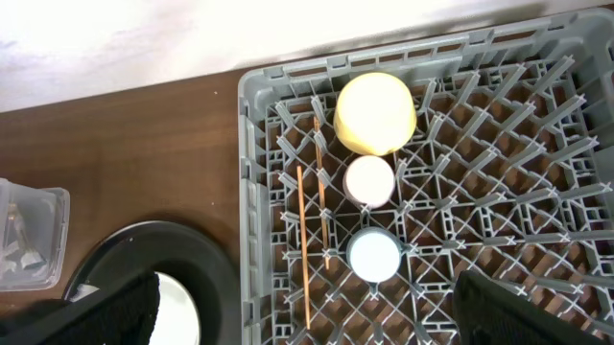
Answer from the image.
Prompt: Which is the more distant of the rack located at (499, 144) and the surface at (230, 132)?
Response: the surface at (230, 132)

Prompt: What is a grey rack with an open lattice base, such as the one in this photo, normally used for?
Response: It is normally used for holding items such as dishes while letting water drain or air pass through.

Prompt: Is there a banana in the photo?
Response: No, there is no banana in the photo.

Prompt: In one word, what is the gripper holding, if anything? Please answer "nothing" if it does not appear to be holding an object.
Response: Nothing

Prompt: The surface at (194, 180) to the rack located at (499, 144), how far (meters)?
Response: ~0.500 meters

